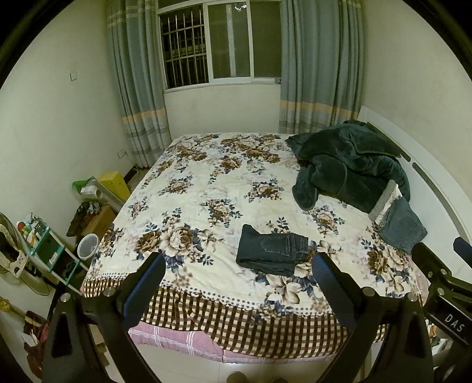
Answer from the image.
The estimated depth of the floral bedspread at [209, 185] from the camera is 138.5 centimeters.
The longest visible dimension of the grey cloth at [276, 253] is 35.3 centimeters.
